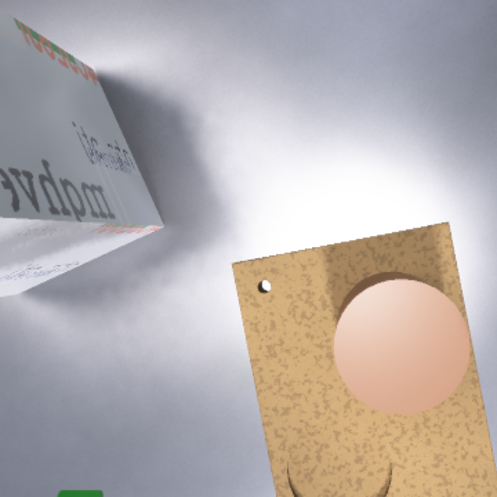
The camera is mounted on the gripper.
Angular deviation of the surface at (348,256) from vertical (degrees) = 90
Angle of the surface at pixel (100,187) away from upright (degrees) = 0
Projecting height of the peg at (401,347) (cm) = 4.5
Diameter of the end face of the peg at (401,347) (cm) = 3.8
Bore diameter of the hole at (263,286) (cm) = 0.4
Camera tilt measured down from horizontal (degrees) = 82
